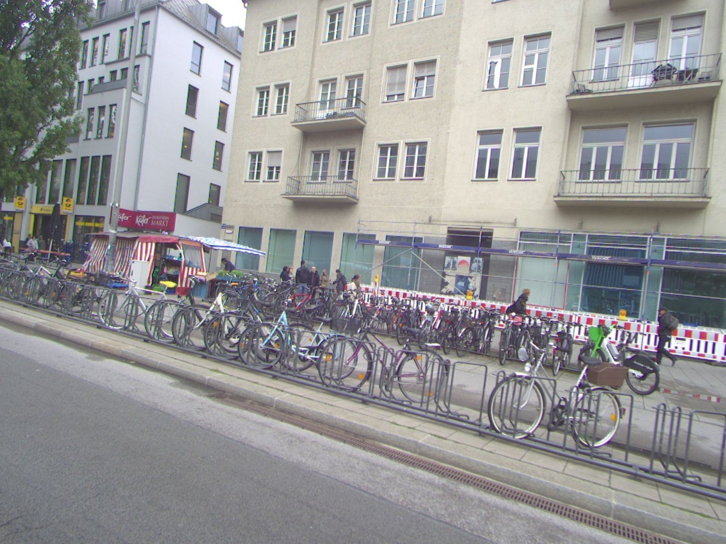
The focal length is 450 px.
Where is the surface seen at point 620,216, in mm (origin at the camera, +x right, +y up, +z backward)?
(9981, 2059, -17281)

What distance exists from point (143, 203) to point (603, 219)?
3057 centimetres

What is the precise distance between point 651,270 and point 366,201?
1298cm

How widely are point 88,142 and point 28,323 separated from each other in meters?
31.7

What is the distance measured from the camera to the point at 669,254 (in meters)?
16.3

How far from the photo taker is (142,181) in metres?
33.5

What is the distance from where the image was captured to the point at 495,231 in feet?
64.7

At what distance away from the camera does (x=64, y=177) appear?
36274 millimetres

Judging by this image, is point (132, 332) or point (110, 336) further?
point (132, 332)

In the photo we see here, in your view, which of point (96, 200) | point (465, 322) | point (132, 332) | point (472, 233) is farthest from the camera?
point (96, 200)

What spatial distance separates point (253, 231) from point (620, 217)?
1977 cm

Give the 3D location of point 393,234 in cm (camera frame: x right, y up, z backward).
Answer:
(151, 178, -2233)

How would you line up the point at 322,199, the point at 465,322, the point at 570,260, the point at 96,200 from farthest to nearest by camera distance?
the point at 96,200 > the point at 322,199 > the point at 570,260 > the point at 465,322

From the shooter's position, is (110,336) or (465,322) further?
(465,322)

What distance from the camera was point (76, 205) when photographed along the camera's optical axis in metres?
34.4

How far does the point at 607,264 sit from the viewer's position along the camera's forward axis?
17255 millimetres

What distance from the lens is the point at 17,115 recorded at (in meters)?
21.1

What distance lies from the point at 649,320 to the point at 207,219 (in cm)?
2896

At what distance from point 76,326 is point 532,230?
16.6 meters

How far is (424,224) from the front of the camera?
2142cm

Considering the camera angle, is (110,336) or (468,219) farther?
(468,219)

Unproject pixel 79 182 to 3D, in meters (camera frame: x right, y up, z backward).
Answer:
(-21.61, 6.61, -34.50)

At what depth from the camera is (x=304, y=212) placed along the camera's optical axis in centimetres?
2536
